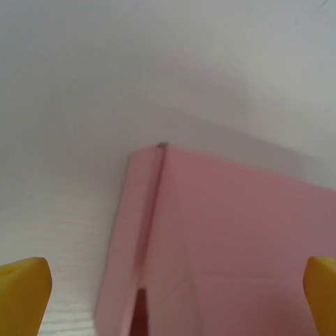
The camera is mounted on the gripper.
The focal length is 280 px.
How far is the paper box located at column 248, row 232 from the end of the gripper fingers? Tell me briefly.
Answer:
It's 4.6 cm.
